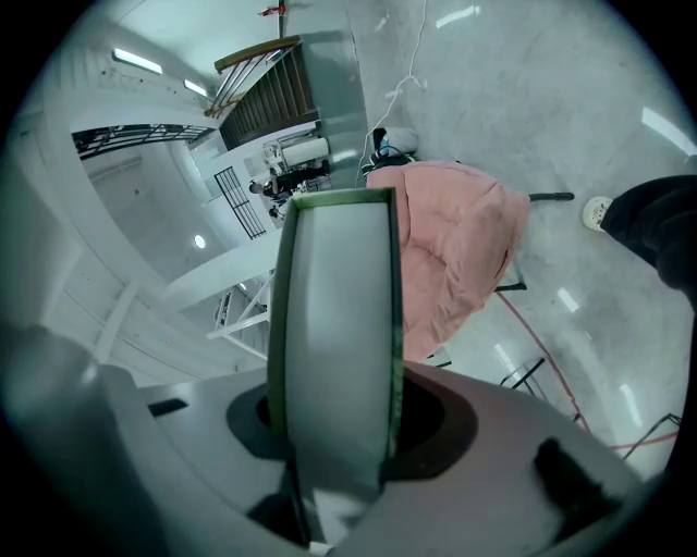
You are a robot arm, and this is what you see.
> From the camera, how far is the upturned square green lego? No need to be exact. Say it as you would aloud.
no upturned square green lego in view
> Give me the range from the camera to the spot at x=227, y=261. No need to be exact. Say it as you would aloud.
one hundred twenty-eight centimetres
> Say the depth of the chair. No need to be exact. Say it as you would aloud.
thirty-three centimetres
